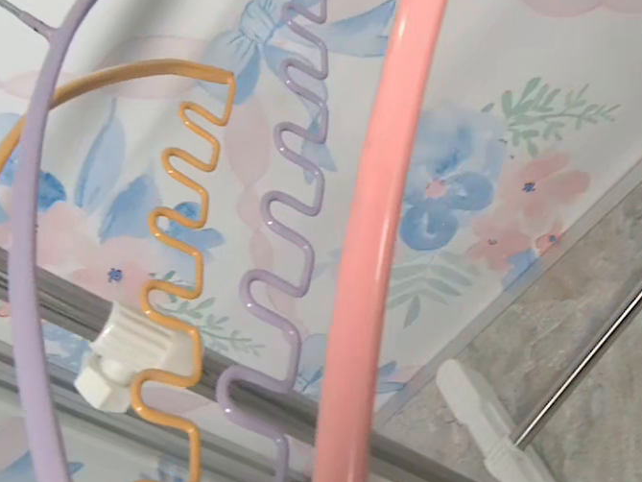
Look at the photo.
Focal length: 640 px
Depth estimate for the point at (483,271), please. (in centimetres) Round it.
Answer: Roughly 70 centimetres.
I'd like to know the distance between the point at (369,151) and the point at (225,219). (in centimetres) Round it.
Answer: I'd say 54 centimetres.
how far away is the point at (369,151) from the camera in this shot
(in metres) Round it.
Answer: Around 0.09 metres.
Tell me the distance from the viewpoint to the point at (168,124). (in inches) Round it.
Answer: 22 inches, roughly.
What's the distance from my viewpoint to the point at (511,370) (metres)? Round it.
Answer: Approximately 0.63 metres.
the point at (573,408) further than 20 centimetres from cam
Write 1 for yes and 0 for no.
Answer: 1
